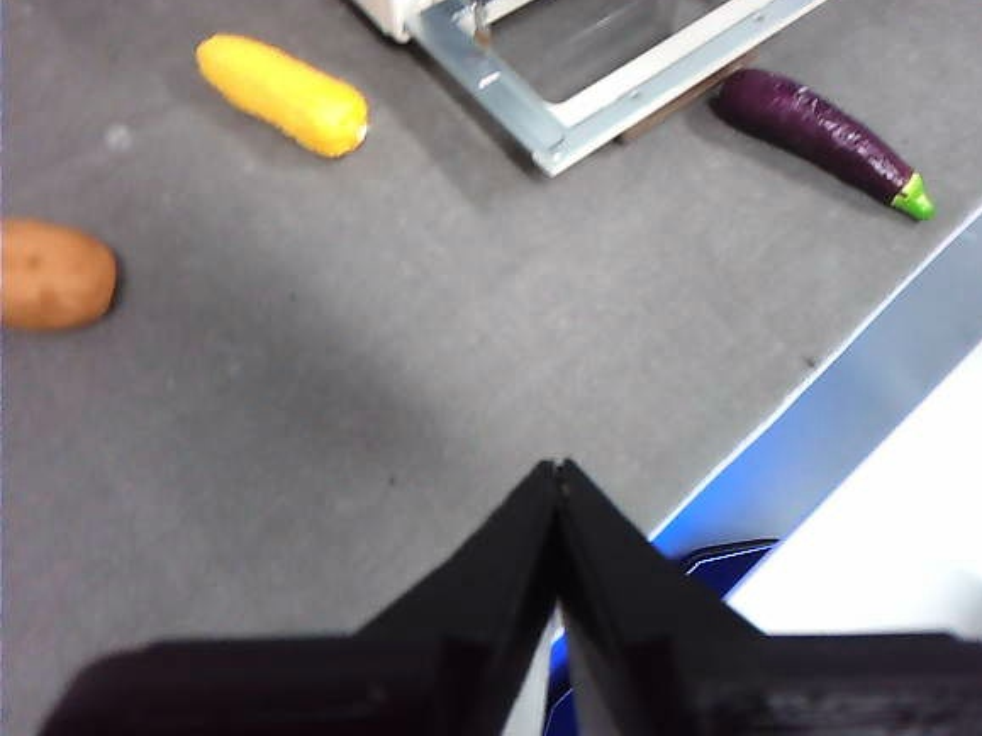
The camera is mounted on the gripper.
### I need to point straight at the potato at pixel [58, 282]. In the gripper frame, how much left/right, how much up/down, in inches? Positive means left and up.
10.6, -2.0

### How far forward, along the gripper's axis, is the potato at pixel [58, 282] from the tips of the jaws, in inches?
11.6

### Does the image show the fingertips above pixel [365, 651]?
yes

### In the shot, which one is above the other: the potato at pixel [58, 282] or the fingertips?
the potato at pixel [58, 282]

